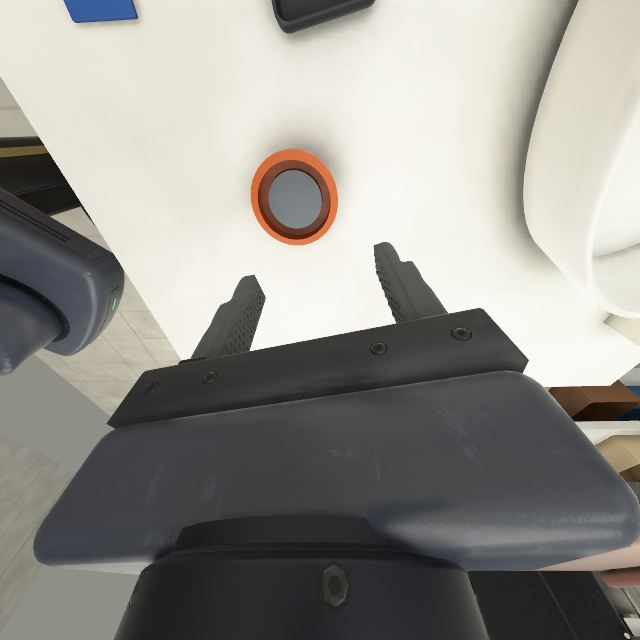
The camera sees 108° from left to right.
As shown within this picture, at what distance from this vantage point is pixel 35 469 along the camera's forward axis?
2907 mm

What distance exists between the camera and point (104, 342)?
167.1 cm

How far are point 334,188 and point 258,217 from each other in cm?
9.1

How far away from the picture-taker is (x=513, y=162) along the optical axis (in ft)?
0.915

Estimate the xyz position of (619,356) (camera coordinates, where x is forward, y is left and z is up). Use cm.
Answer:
(50.0, -64.5, -7.9)

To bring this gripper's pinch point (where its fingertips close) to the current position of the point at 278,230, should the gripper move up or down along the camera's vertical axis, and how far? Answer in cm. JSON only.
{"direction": "up", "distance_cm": 7.9}

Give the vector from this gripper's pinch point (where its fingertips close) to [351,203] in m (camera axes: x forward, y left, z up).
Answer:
(0.155, -0.045, 0.124)

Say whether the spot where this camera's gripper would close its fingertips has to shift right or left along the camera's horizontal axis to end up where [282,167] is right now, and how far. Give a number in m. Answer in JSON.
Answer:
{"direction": "left", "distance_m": 0.037}

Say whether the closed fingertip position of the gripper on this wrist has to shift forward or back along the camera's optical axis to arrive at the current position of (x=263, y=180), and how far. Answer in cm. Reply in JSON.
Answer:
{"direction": "forward", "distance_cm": 10.3}

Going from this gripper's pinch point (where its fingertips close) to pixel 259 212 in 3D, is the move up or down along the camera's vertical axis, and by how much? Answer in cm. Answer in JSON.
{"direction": "up", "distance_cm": 9.0}

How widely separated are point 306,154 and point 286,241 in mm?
91

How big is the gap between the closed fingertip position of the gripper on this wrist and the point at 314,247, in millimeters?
209

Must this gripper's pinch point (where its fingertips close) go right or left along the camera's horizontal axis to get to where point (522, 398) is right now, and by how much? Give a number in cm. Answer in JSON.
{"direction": "right", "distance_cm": 4.1}

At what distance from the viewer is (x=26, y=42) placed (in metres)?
0.220

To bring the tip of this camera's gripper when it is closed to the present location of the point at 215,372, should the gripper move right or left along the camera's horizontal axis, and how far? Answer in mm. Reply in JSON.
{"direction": "left", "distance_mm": 29}

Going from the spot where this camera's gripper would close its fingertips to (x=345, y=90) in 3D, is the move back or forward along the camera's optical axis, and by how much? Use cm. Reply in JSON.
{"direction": "forward", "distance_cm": 8.7}

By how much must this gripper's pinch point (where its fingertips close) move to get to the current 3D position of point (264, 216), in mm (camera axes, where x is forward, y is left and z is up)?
(118, 62, 90)

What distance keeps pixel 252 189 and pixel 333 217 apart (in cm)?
9.2

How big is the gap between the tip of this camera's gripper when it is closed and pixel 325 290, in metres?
0.243

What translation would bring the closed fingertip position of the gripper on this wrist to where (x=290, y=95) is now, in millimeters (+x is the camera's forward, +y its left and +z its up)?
(89, 28, 204)
